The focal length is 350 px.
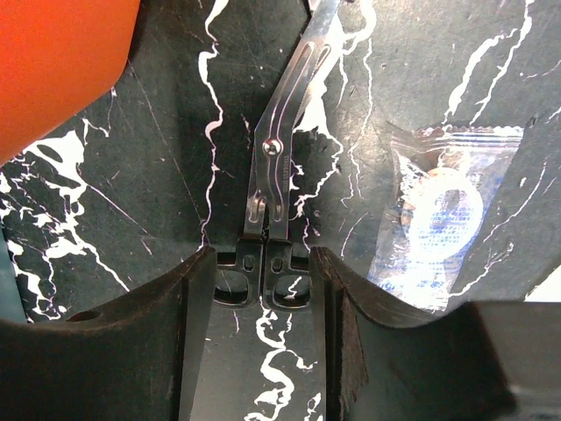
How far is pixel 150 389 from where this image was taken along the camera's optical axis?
0.07m

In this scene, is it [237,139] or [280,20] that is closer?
[280,20]

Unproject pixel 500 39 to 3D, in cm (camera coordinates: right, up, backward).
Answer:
(7.3, 5.8, -11.3)

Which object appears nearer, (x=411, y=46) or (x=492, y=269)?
(x=411, y=46)

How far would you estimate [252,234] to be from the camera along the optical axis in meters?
0.15

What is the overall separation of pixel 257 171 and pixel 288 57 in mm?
43

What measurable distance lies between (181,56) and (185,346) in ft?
0.30

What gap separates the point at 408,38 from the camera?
11.3cm

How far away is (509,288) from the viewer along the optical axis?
177 mm

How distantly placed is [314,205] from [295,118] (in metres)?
0.04

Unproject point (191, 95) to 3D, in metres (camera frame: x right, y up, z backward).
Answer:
(-0.032, 0.042, -0.123)

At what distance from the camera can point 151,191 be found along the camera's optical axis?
0.14m

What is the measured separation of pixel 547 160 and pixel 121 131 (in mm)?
169

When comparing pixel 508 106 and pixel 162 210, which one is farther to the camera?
pixel 162 210

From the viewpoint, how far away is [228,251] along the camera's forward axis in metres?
0.16

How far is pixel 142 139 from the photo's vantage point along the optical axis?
132 millimetres

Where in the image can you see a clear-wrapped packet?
(438, 219)

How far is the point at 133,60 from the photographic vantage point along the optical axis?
11.6 cm
